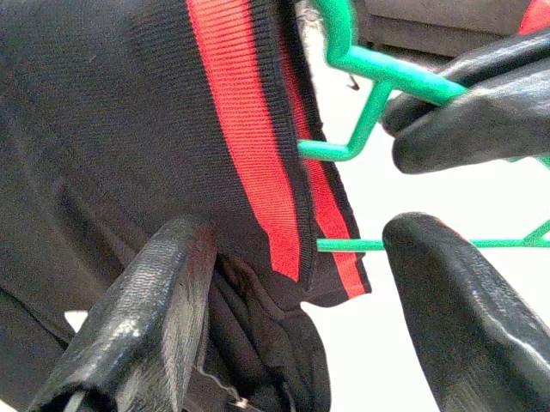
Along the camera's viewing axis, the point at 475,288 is 2.5 inches out.
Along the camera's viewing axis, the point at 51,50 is 3.8 inches out.
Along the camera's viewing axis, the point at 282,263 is 5.3 inches out.
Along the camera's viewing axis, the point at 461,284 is 2.5 inches out.
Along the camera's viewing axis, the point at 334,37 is 2.9 inches out.
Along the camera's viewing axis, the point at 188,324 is 2.8 inches out.
